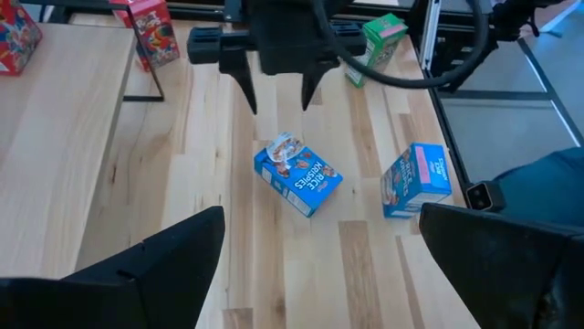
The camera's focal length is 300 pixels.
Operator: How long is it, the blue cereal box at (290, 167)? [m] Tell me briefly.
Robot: 0.12 meters.
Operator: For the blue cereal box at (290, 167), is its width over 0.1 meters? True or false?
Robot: False
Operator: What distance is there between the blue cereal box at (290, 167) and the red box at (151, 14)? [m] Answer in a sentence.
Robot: That's roughly 0.33 meters.
